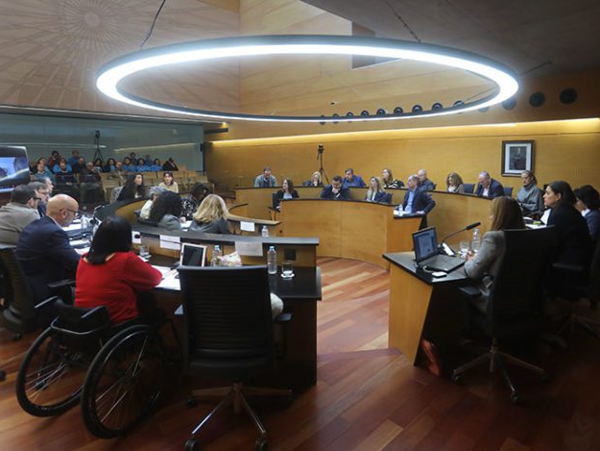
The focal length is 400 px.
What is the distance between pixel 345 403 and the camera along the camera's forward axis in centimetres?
243

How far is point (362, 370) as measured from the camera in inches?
110

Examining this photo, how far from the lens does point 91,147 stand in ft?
44.1

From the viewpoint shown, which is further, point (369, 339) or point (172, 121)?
point (172, 121)

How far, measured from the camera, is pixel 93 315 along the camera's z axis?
2.17m

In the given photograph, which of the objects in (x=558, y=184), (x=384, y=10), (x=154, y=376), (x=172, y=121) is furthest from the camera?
(x=172, y=121)

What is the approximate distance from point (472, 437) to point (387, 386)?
0.62 metres

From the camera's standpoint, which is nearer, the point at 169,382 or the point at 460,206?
the point at 169,382

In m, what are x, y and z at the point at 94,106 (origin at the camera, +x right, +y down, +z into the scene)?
(-5.26, -3.06, 10.49)

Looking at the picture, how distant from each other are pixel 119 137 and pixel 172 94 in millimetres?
3434

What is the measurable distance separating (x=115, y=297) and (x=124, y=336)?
10.4 inches

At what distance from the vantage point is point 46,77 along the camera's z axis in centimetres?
976

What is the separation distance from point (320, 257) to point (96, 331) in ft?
15.8

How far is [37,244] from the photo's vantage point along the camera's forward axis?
9.18 feet

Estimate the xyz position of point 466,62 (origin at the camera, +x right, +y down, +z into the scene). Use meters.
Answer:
(1.09, -1.06, 2.57)

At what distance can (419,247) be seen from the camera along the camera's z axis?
2957 mm

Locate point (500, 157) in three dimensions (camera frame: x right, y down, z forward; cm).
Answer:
(415, -141, 809)

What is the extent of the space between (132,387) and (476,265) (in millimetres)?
2197

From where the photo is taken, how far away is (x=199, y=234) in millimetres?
3237

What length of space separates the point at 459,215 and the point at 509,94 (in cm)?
265

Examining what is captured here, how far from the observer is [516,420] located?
2.23m

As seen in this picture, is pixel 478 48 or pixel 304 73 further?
pixel 304 73

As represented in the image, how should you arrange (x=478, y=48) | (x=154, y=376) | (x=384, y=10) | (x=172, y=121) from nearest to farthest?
(x=154, y=376) < (x=384, y=10) < (x=478, y=48) < (x=172, y=121)
